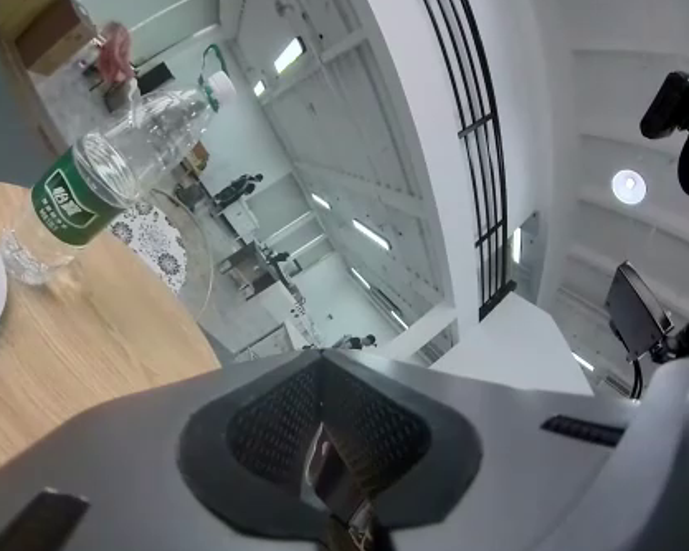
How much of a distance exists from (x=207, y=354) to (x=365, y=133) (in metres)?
2.930

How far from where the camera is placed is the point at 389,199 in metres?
3.138

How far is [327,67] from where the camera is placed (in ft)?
6.984

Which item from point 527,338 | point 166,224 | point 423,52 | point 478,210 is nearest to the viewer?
point 166,224

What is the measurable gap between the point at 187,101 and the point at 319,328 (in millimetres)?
6178

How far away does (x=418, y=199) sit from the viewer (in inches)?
104.44

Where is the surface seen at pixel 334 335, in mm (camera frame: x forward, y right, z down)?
(6214, -234, 1477)

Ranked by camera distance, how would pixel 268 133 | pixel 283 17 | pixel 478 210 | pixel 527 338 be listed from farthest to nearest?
1. pixel 268 133
2. pixel 527 338
3. pixel 478 210
4. pixel 283 17

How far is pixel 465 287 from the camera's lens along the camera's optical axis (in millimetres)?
3153

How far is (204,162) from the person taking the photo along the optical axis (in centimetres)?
460.8

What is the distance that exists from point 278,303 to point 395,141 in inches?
142.26

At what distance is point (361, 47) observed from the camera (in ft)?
5.505

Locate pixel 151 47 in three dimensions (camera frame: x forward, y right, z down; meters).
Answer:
(2.443, -3.362, -3.855)

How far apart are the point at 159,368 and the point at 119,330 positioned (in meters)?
0.082

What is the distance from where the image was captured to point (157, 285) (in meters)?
0.416

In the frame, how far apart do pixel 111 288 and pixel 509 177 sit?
3.871 metres

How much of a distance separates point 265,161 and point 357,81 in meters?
3.915

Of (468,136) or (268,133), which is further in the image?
(268,133)

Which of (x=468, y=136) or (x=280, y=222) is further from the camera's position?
(x=280, y=222)

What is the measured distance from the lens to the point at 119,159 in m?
0.150

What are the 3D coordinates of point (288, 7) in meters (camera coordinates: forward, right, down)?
(1.553, -0.503, -2.603)

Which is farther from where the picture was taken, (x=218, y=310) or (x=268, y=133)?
(x=268, y=133)

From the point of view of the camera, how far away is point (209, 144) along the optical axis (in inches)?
181.76
